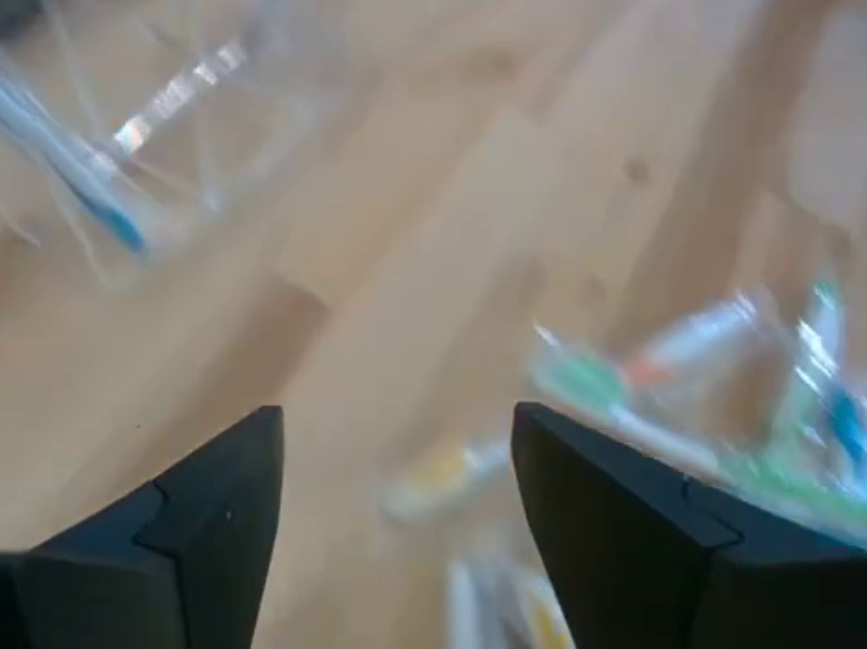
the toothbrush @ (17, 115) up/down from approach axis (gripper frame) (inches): up by 2.1
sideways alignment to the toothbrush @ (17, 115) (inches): left by 4.6
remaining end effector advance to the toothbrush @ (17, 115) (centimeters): 10.1
